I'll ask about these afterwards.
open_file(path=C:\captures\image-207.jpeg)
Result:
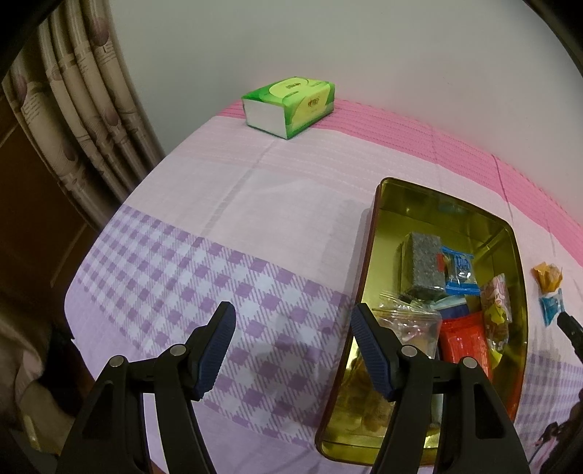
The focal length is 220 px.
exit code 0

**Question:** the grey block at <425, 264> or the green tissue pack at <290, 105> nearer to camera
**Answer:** The grey block

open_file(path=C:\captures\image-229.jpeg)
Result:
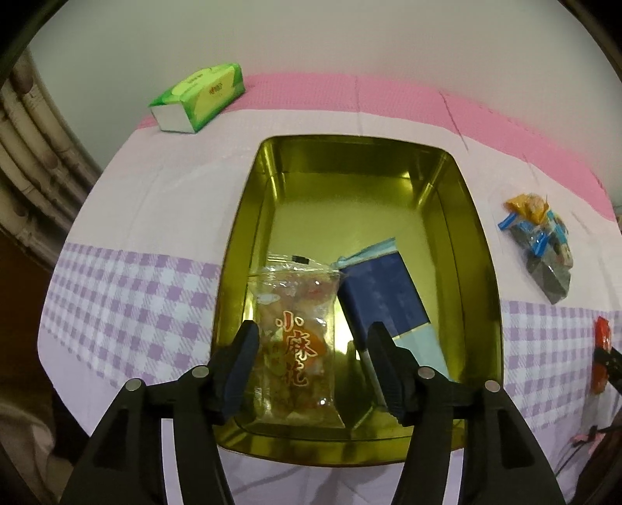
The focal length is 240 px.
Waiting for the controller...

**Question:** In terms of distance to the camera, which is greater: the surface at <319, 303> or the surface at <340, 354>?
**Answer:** The surface at <340, 354>

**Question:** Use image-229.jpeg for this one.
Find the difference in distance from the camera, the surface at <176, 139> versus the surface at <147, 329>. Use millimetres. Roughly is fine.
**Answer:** Around 114 millimeters

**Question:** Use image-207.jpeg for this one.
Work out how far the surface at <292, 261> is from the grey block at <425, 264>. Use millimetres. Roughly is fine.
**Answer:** Around 120 millimeters

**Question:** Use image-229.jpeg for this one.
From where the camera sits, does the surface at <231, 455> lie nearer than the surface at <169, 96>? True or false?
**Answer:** True

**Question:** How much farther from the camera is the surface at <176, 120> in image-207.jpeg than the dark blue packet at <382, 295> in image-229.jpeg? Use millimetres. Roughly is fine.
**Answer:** 467 millimeters

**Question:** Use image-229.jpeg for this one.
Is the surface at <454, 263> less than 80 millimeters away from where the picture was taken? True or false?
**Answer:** False

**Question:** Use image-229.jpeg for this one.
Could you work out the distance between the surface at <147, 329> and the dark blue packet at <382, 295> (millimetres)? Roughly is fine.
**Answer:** Around 190 millimeters

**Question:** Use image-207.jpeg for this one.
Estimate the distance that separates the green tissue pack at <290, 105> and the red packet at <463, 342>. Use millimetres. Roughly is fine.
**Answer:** Around 336 millimeters

